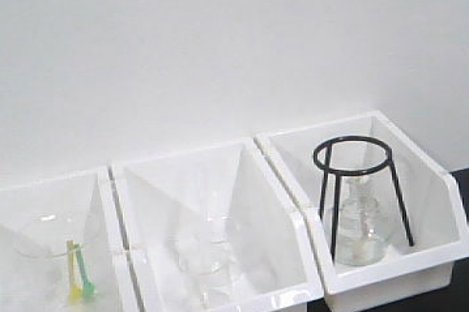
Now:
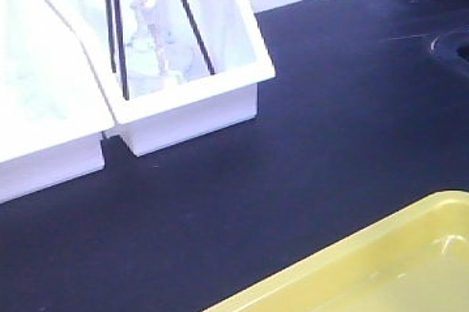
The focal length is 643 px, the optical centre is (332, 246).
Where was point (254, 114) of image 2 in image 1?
[447, 283]
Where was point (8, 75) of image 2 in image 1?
[232, 226]
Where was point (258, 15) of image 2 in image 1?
[456, 177]
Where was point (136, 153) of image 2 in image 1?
out of view
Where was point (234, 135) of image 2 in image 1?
[427, 304]
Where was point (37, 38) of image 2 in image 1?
[264, 205]
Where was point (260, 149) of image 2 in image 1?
out of view
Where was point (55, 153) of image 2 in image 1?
out of view
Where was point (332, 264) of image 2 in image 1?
out of view
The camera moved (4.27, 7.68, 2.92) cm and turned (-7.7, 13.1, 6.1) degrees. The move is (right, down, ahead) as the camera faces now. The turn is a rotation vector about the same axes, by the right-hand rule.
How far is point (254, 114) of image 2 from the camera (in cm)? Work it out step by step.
Same point in image 1: (447, 283)
Lens distortion: small
Corrected for the turn = (447, 283) rotated by (7.7, -13.1, -6.1) degrees = (298, 192)
Disparity in y = 192 - 114 = 78 px
Pixels from centre = 192 - 246 = -54 px
Depth = (focal length * move down - pixels from centre * move ahead) / disparity = (643 * 7.68 - (-54) * 2.92) / 78 = (4938.24 - (-157.68)) / 78 = 5095.92 / 78 = 65.3 cm
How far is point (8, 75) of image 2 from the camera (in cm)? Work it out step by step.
Same point in image 1: (232, 226)
Lens distortion: small
Corrected for the turn = (232, 226) rotated by (7.7, -13.1, -6.1) degrees = (64, 154)
Disparity in y = 154 - 75 = 79 px
Pixels from centre = 154 - 246 = -92 px
Depth = (focal length * move down - pixels from centre * move ahead) / disparity = (643 * 7.68 - (-92) * 2.92) / 79 = (4938.24 - (-268.64)) / 79 = 5206.88 / 79 = 65.9 cm
